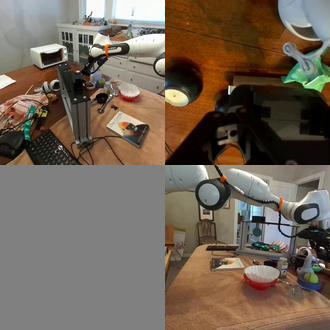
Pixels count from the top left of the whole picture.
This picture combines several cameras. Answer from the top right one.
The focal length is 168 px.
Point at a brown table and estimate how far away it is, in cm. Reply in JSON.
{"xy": [210, 52], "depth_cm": 27.2}
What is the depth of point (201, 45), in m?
0.264
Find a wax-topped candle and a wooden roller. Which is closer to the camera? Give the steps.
Wax-topped candle: pixel (180, 82), depth ≈ 25.7 cm
Wooden roller: pixel (258, 80), depth ≈ 29.2 cm
Compare the depths: 25.7 < 29.2
Answer: wax-topped candle
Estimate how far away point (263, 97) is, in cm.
14.2
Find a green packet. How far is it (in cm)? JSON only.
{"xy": [322, 76], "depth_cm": 26.8}
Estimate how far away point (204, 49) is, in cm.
26.8
